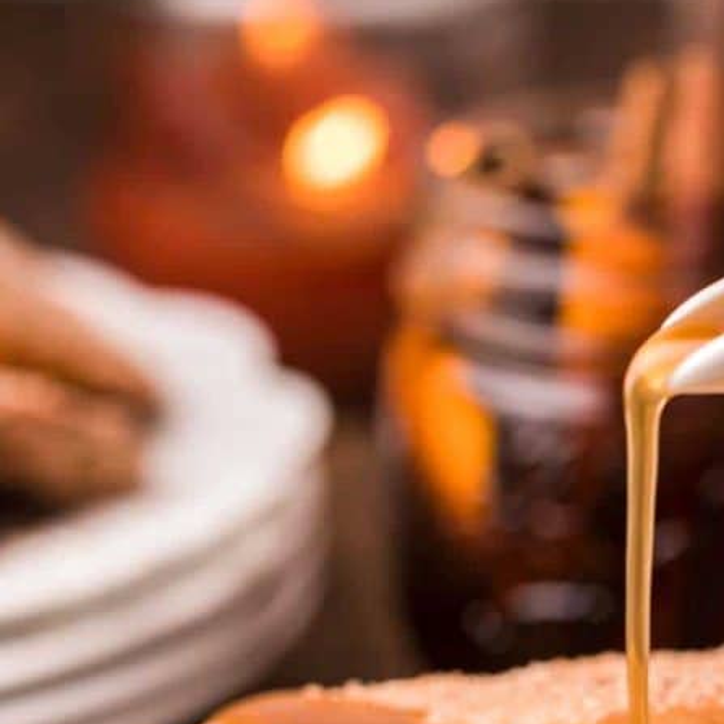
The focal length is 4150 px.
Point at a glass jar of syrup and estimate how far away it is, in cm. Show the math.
Pixel: (556, 366)
Endpoints: (611, 647), (638, 67)
Size in the image = √((638 − 611)² + (647 − 67)²) = 581 px
True size ≈ 10.5 cm
Depth = focal length × true size ÷ size in the image = 4150 × 10.5 ÷ 581 = 75.0 cm
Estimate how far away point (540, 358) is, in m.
0.747
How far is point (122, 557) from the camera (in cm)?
71.2
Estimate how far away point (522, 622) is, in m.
0.763
